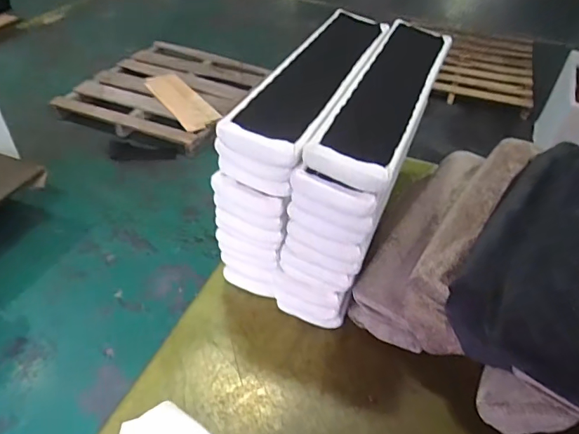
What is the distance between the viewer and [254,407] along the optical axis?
2.462ft

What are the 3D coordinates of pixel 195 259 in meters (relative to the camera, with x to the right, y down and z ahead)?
(-0.404, 0.181, 1.956)

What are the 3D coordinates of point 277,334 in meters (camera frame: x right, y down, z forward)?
(-0.022, 0.217, 0.843)

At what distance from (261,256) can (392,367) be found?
30.4cm

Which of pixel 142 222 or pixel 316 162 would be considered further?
pixel 142 222

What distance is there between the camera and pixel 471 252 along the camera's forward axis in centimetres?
76.8

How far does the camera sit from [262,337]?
840 millimetres

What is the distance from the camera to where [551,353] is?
501 mm

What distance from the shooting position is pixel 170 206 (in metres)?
2.190

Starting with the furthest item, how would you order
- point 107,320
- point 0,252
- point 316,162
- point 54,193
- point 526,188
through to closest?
1. point 54,193
2. point 0,252
3. point 107,320
4. point 526,188
5. point 316,162

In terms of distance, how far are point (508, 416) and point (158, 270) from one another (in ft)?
5.170

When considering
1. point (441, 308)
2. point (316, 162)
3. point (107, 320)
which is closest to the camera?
point (316, 162)

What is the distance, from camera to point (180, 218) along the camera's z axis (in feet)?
7.019

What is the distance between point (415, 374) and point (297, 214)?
0.360 meters

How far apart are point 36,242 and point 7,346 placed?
50.7 centimetres

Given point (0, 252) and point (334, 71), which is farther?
point (0, 252)

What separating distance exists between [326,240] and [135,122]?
85.93 inches

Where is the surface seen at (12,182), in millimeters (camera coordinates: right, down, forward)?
(-1192, -148, 1962)

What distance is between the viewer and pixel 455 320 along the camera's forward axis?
68.9 cm

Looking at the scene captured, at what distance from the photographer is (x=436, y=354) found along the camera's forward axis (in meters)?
0.762

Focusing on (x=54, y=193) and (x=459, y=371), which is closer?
(x=459, y=371)

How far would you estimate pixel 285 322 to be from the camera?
33.90 inches

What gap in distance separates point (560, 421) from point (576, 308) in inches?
6.85
